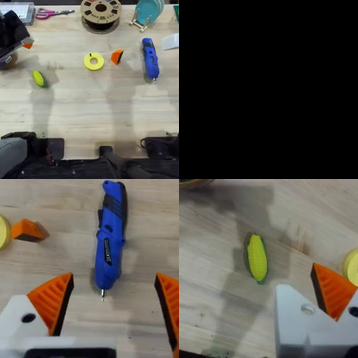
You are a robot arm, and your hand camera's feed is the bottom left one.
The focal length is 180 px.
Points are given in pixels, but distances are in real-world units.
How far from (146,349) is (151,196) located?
31.5 cm

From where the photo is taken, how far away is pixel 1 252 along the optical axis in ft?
1.318

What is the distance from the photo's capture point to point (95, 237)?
1.224 ft

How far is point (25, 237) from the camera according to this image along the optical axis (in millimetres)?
323

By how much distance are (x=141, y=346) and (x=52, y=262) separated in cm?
25.7

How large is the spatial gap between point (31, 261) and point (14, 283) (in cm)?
5.9

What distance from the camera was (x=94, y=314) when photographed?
38.4cm

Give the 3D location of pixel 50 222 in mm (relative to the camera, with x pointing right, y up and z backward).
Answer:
(-78, 94, -383)

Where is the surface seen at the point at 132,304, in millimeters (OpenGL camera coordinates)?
(90, -76, -371)

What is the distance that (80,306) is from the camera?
38.6cm

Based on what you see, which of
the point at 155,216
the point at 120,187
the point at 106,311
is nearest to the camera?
the point at 120,187

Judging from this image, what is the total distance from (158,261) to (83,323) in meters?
0.202

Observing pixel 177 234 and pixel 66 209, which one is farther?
pixel 66 209

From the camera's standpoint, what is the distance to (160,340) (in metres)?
0.369

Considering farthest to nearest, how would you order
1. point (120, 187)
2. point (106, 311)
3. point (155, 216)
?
point (106, 311) > point (155, 216) > point (120, 187)

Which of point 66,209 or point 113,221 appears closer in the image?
point 113,221

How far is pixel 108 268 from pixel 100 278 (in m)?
0.024

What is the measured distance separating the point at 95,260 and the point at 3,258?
0.193 meters

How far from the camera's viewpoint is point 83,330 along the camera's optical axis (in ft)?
1.276

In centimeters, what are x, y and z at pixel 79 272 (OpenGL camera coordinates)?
(-1.9, -0.9, -38.2)

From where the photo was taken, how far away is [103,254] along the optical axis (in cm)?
33.1

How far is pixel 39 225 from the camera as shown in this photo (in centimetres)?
38.7
